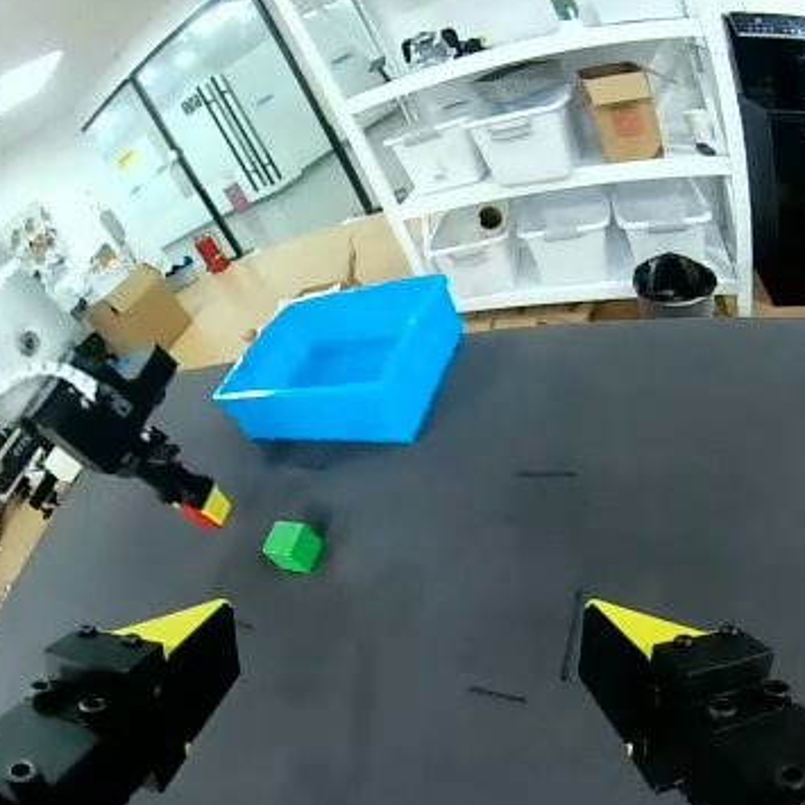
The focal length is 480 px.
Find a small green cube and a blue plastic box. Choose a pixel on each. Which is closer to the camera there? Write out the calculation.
Small green cube: at (291, 545), depth ≈ 35.1 cm
Blue plastic box: at (348, 366), depth ≈ 54.6 cm
Comparison: 35.1 < 54.6
Answer: small green cube
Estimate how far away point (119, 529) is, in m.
0.52
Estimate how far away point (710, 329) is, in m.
0.37
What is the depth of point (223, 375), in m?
0.68
